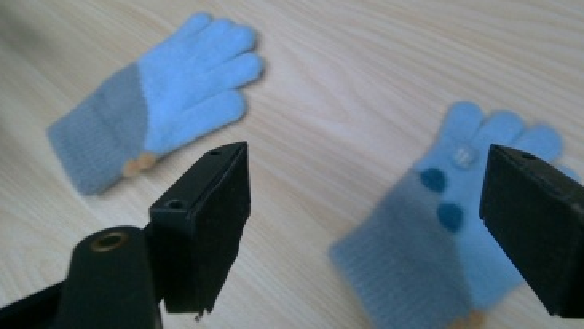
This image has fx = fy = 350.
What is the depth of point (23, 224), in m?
0.203
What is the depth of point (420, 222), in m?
0.164
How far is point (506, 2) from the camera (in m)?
0.220
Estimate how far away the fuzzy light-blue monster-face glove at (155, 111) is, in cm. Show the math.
Actual size ≈ 13.4 cm
Endpoints: (69, 176), (254, 38)
Size in pixels = √((254 - 69)² + (176 - 38)²) = 231 px
Distance = focal length × actual size / size in pixels = 350 × 13.4 / 231 = 20.3 cm
